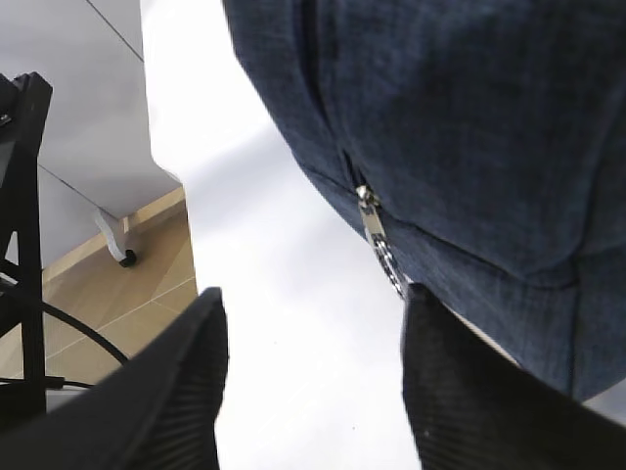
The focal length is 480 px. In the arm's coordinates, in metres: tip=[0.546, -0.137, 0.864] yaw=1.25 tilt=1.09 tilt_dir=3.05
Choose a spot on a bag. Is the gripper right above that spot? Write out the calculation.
Bag: pixel (469, 118)
Going straight down, the gripper lands at: (410, 412)
Error right in the image ≈ 0.048 m
Error up in the image ≈ 0.005 m
Image right, in the arm's axes = (cos(yaw), sin(yaw)) = (cos(1.25), sin(1.25)) = (0.315, 0.949)
Image up, in the arm's axes = (-sin(yaw), cos(yaw)) = (-0.949, 0.315)
Move = error right × image right + error up × image up = 0.048 × (0.315, 0.949) + 0.005 × (-0.949, 0.315) = (0.010, 0.047) m
Target = tip + move = (0.546, -0.137) + (0.010, 0.047) = (0.556, -0.090) m
Distance to move = √(0.010² + 0.047²) = 0.048 m
Lined up (within 0.02 m)? 0.048 ≥ 0.02, so no
